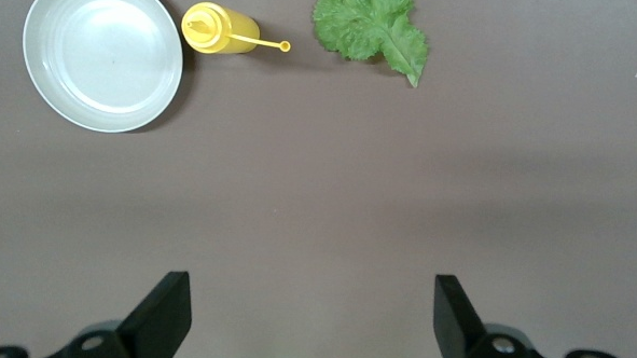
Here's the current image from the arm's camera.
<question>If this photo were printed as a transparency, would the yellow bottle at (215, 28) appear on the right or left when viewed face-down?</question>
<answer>Right.</answer>
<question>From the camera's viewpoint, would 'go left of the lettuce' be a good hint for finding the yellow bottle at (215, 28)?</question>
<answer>Yes.</answer>
